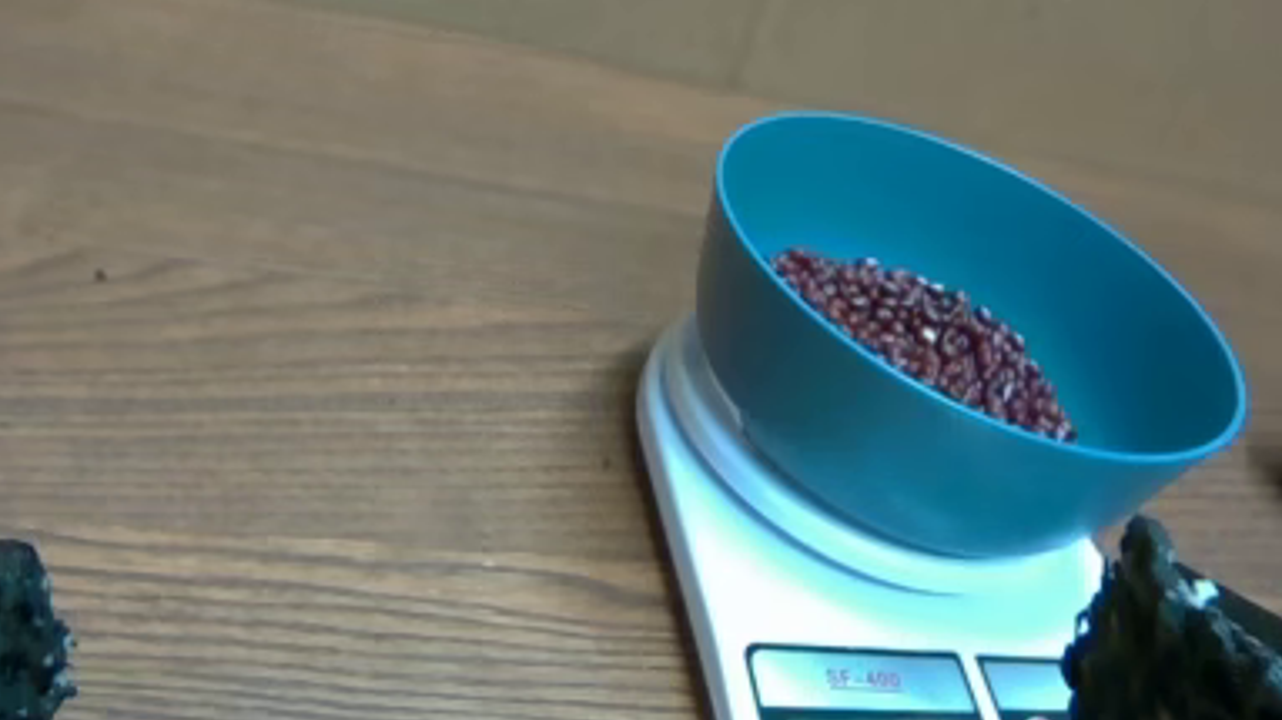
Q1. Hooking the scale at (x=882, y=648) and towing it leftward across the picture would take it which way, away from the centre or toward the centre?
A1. Toward the centre.

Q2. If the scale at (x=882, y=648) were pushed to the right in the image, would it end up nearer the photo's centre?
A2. No.

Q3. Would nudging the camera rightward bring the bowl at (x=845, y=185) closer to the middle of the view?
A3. Yes.

